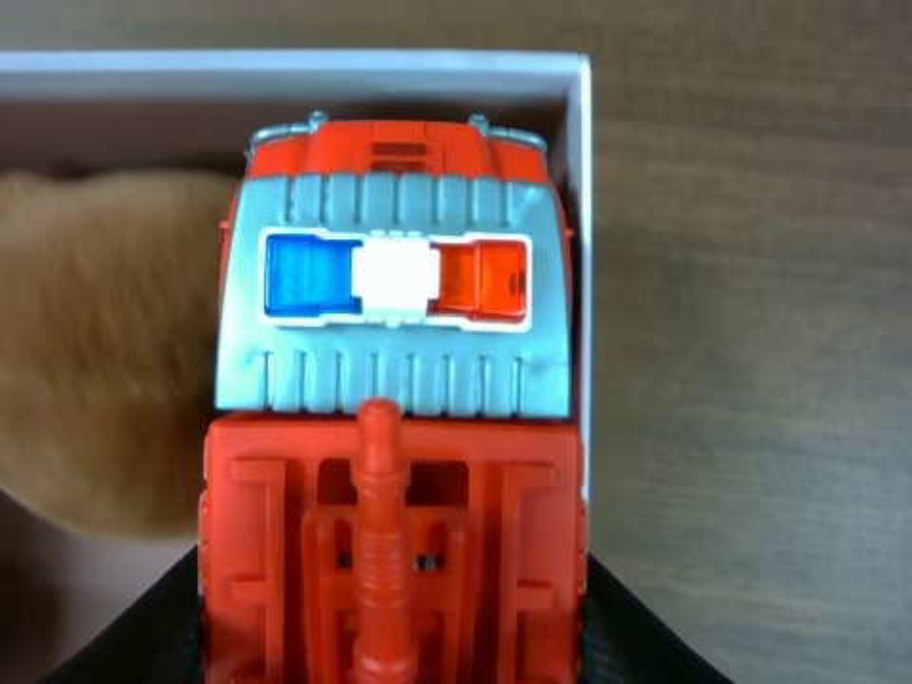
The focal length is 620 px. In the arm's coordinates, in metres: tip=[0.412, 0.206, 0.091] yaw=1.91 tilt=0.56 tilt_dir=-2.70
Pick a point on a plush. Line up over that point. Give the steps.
Plush: at (84, 306)
Where the gripper would land: (388, 566)
Gap right in the image ≈ -0.069 m
Gap up in the image ≈ 0.045 m
Image right, in the arm's axes = (cos(yaw), sin(yaw)) = (cos(1.91), sin(1.91)) = (-0.333, 0.943)
Image up, in the arm's axes = (-sin(yaw), cos(yaw)) = (-0.943, -0.333)
Move = gap right × image right + gap up × image up = -0.069 × (-0.333, 0.943) + 0.045 × (-0.943, -0.333) = (-0.019, -0.080) m
Target = tip + move = (0.412, 0.206) + (-0.019, -0.080) = (0.393, 0.126) m
Length of the move = √((-0.019)² + (-0.080)²) = 0.082 m
Lined up before moving (within 0.02 m)? 0.082 ≥ 0.02, so no
